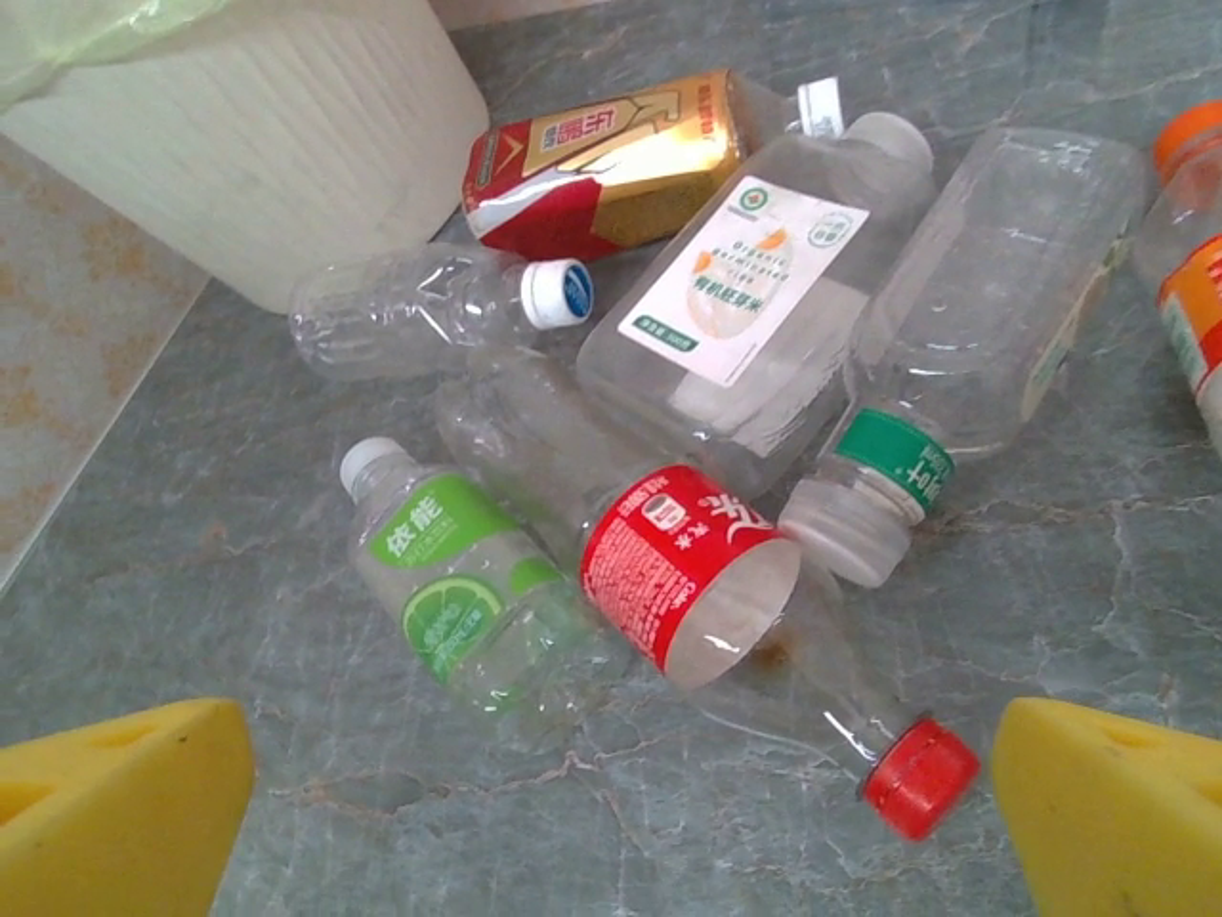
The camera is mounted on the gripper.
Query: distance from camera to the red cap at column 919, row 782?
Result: roughly 7.5in
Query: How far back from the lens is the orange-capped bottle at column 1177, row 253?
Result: roughly 9.3in
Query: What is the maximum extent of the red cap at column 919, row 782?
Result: roughly 1.1in
